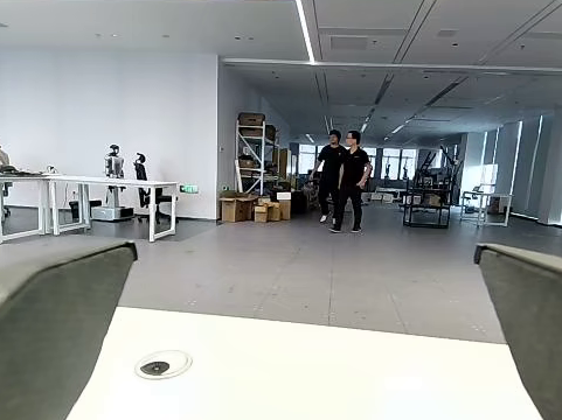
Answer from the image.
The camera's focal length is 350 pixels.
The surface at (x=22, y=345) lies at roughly 69 mm from the camera.
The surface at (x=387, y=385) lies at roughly 358 mm from the camera.
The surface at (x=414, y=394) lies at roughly 342 mm from the camera.
